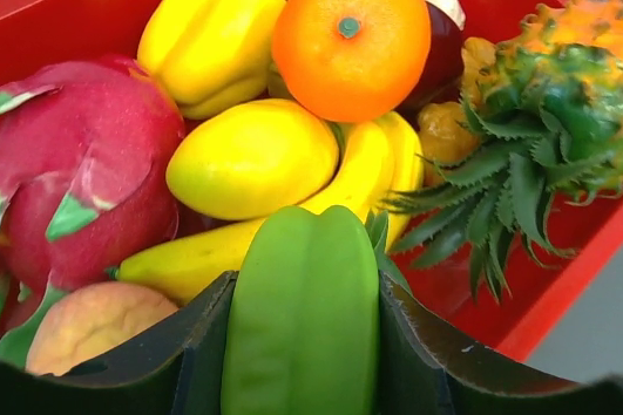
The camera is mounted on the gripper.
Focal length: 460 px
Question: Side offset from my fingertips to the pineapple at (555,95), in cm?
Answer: 12 cm to the right

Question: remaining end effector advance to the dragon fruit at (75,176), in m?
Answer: about 0.05 m

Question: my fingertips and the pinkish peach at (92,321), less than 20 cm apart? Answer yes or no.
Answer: yes

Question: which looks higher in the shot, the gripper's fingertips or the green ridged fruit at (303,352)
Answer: the gripper's fingertips

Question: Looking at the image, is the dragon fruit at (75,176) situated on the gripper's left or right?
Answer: left

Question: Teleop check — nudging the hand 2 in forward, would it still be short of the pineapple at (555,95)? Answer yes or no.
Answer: yes

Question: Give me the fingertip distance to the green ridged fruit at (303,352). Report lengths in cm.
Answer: about 5 cm

